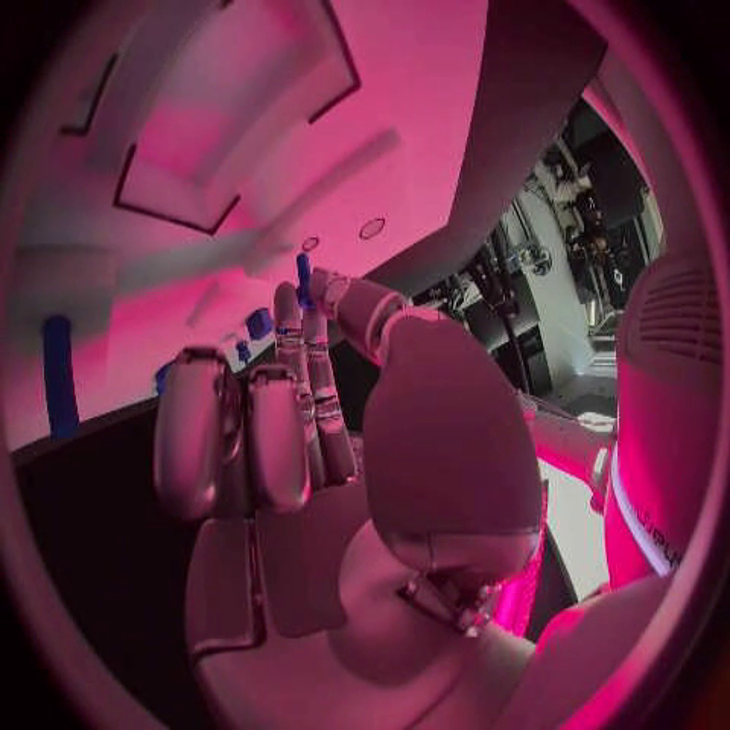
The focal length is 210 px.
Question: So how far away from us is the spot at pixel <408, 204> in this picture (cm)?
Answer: 14.6 centimeters

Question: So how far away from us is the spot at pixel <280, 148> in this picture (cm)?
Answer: 6.1 centimeters

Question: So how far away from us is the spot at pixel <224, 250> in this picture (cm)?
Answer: 9.4 centimeters

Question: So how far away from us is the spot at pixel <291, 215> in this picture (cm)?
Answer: 9.8 centimeters

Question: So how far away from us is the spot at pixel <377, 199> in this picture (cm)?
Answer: 12.2 centimeters

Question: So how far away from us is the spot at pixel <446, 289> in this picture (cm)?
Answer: 139.9 centimeters

